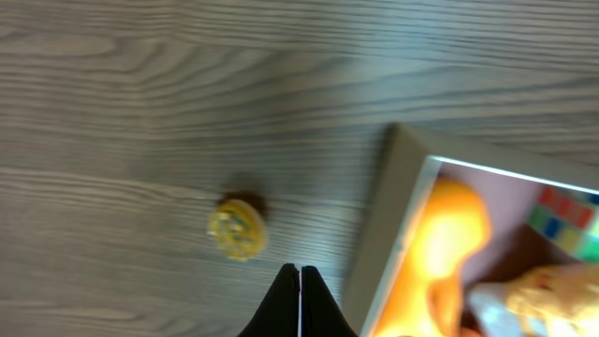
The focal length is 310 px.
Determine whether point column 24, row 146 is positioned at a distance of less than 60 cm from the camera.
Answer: yes
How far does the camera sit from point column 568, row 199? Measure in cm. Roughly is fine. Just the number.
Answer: 23
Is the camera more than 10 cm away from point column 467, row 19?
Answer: yes
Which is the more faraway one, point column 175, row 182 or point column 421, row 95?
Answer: point column 175, row 182
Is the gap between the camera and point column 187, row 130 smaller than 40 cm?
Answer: yes
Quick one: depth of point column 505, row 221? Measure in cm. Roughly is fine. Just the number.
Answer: 26
